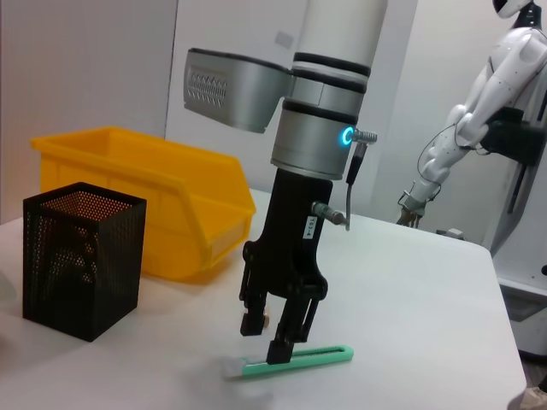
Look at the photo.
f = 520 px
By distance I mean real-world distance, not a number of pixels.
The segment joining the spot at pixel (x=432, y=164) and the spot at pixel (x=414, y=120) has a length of 69.2 cm.
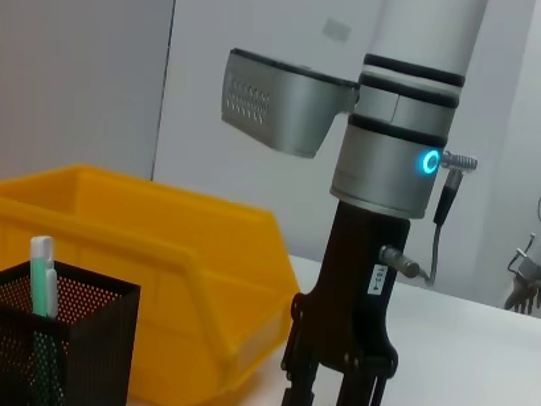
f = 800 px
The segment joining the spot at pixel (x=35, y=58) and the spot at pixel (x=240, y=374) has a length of 34.6 cm.
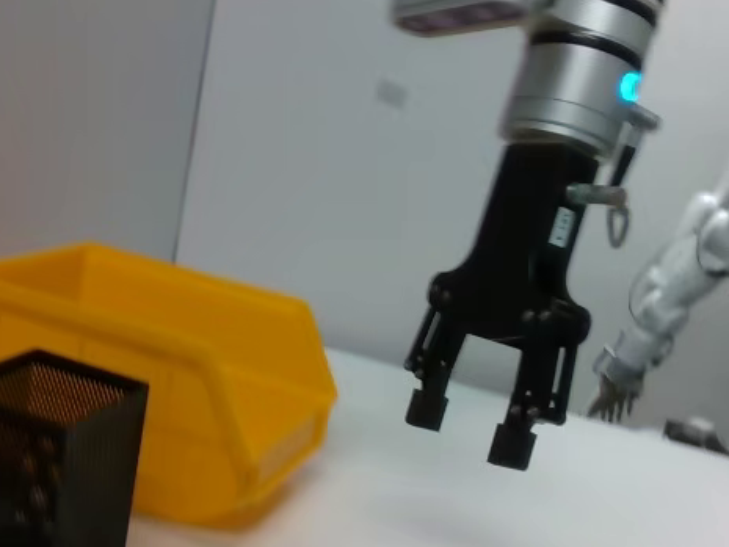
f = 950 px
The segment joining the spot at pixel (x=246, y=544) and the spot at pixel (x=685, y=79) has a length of 222.7 cm.
